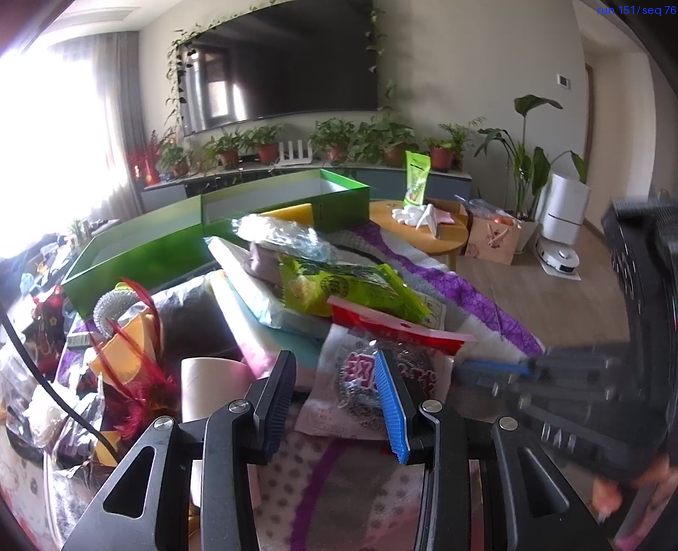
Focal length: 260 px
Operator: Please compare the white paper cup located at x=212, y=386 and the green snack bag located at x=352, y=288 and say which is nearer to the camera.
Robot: The white paper cup.
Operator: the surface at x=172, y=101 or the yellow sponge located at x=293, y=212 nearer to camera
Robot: The yellow sponge located at x=293, y=212.
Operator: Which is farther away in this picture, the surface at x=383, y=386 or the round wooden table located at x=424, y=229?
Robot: The round wooden table located at x=424, y=229.
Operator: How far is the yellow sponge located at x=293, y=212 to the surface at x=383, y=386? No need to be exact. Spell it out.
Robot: Twenty-nine centimetres.
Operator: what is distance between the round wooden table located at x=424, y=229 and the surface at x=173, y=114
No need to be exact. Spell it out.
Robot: Two hundred thirty-six centimetres.
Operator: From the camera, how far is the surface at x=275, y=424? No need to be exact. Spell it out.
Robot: Eight centimetres.
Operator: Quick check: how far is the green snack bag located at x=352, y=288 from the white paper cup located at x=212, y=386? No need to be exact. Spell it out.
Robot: Twelve centimetres.
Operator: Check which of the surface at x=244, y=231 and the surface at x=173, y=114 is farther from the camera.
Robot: The surface at x=173, y=114.
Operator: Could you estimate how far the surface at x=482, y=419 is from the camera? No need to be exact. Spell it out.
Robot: Sixteen centimetres.
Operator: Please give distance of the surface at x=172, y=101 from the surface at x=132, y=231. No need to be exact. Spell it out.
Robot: Two hundred eleven centimetres.
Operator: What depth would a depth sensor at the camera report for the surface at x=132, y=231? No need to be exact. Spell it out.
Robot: Forty-one centimetres.
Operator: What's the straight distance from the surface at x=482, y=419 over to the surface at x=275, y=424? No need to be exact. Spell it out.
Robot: Seventeen centimetres.
